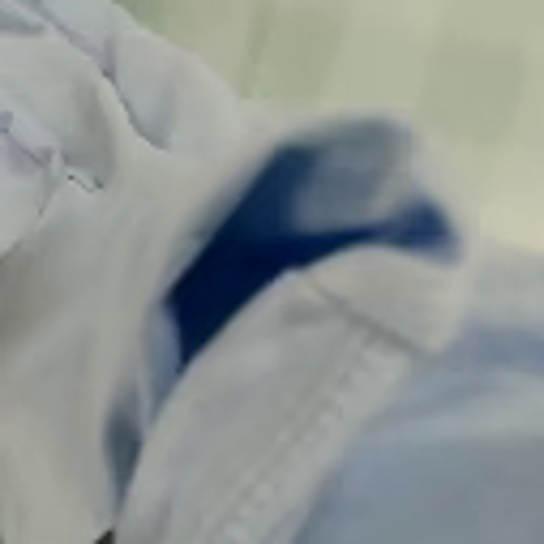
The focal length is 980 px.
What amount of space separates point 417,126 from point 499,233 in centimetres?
5.8

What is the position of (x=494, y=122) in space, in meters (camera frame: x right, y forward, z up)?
(0.093, 0.440, 0.063)

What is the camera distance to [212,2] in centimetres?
45.3

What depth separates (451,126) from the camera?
0.442m

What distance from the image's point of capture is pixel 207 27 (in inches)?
17.85

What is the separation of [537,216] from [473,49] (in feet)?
0.249

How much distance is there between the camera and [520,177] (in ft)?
1.442

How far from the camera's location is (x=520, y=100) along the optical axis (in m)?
0.439

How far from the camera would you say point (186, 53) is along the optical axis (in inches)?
17.69

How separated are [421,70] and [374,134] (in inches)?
1.30

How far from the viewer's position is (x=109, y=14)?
1.438 ft

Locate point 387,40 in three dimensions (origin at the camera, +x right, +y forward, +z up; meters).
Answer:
(0.049, 0.445, 0.099)

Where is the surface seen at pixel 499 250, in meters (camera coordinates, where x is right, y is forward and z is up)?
(0.097, 0.442, 0.009)

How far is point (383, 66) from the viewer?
0.445m

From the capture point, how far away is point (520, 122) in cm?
43.9
